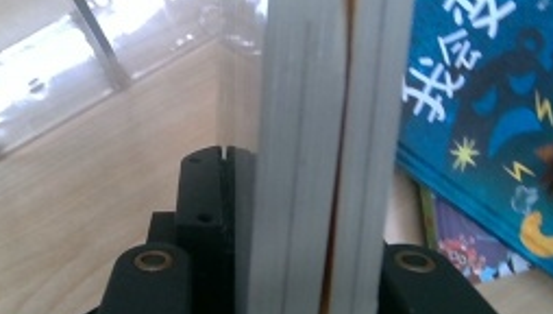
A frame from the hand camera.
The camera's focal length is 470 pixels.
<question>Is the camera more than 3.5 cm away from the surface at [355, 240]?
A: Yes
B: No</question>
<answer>A</answer>
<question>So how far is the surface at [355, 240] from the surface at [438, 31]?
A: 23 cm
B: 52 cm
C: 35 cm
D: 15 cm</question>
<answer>A</answer>
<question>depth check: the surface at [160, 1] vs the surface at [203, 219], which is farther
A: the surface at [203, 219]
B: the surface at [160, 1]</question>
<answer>B</answer>
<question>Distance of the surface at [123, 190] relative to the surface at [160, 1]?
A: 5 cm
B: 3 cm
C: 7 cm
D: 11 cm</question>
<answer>D</answer>
